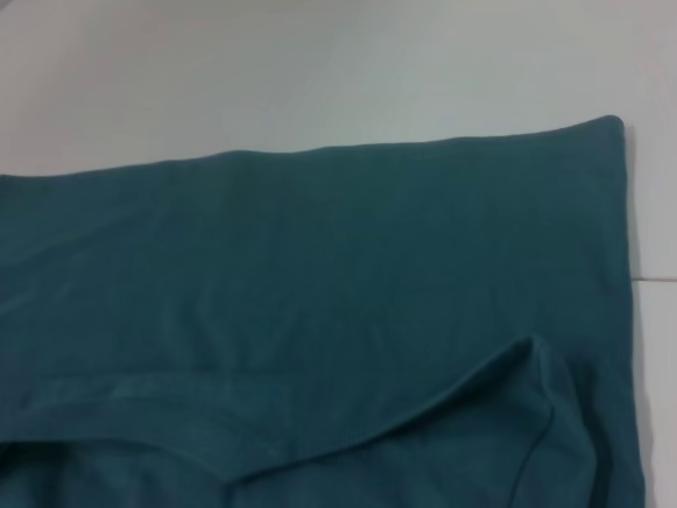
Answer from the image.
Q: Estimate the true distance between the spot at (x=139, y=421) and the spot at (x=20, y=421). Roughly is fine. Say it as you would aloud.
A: seventy-five millimetres
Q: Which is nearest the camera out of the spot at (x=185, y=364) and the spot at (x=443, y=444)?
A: the spot at (x=443, y=444)
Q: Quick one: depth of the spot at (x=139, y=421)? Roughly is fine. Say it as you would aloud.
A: three hundred ninety-six millimetres
